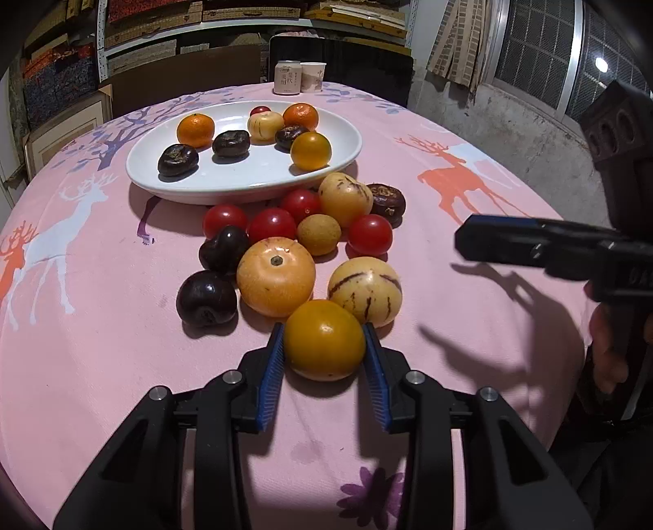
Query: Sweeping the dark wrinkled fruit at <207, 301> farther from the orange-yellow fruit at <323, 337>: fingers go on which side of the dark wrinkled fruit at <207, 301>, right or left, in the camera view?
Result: right
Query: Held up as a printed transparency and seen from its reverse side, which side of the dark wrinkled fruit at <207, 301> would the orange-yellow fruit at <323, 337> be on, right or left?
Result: left
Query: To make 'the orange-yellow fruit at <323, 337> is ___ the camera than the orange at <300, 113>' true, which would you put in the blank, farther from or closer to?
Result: closer to
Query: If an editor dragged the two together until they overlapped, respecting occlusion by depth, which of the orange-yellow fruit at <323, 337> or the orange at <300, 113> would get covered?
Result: the orange
